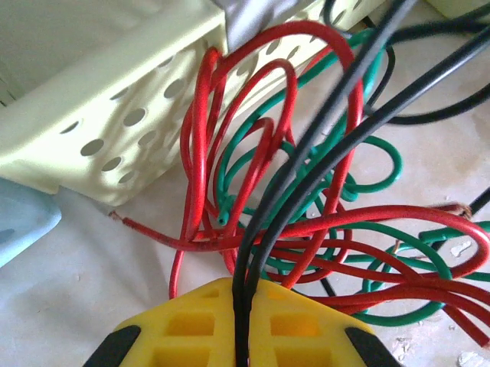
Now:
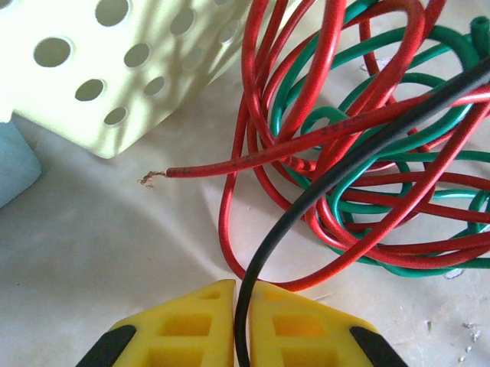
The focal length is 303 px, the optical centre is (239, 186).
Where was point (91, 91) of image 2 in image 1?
[112, 164]
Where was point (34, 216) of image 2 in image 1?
[52, 253]
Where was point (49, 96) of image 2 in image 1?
[84, 173]
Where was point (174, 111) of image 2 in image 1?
[170, 166]
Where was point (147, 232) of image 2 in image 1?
[147, 266]
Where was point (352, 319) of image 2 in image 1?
on the gripper
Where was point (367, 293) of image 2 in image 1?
hidden
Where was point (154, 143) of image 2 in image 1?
[153, 192]
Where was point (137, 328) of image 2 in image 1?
on the gripper
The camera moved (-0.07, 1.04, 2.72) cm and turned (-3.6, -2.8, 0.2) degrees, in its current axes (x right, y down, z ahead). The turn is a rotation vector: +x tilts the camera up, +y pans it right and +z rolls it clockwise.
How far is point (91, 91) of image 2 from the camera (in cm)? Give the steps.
Match in image 1: (112, 164)
Lens distortion: small
With the camera's turn undone = (112, 164) rotated by (3.6, 2.8, -0.2) degrees = (128, 146)
Shift in y = 146 - 91 = 55 px
Pixels from centre = 146 - 186 = -40 px
Depth = (focal length * move down - pixels from centre * move ahead) / shift = (303 * 1.04 - (-40) * 2.72) / 55 = (315.12 - (-108.8)) / 55 = 423.92 / 55 = 7.7 cm
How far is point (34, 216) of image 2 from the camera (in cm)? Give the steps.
Match in image 1: (52, 253)
Lens distortion: small
With the camera's turn undone = (52, 253) rotated by (3.6, 2.8, -0.2) degrees = (74, 232)
Shift in x = 74 - 34 = 40 px
Pixels from centre = 74 - 239 = -165 px
Depth = (focal length * move right - pixels from centre * move ahead) / shift = (303 * (-0.07) - (-165) * 2.72) / 40 = (-21.21 - (-448.8)) / 40 = 427.59 / 40 = 10.7 cm
